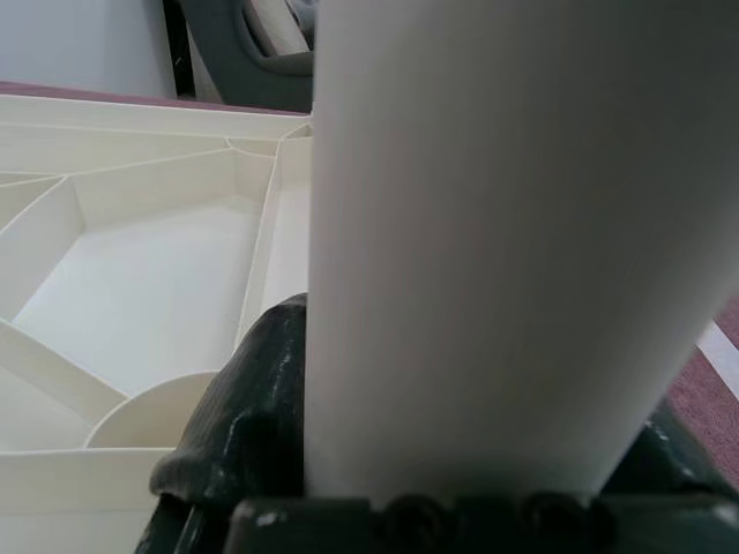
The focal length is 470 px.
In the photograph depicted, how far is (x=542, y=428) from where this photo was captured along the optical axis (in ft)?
0.212

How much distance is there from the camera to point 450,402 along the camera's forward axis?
64 mm

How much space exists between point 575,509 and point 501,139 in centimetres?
4.5

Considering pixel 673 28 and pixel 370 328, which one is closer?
pixel 673 28

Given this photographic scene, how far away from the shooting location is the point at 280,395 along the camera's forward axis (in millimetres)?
65

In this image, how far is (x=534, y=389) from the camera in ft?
0.203

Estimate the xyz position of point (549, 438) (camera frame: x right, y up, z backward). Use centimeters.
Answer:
(2.5, -2.4, -6.6)

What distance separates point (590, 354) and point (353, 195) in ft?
0.120

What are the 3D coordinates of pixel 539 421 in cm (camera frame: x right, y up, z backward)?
(2.3, -2.1, -6.4)

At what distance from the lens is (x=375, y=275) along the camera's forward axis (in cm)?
6.2

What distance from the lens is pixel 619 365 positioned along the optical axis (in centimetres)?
6.1

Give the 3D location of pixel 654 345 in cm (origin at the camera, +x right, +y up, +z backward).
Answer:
(3.7, -1.0, -6.1)

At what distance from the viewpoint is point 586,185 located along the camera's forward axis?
0.165 feet

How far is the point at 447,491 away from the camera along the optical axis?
7.0cm

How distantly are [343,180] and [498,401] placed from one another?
36 mm

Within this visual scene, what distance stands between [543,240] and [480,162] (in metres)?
0.011

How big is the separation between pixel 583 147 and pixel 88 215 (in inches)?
9.13

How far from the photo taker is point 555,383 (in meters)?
0.061
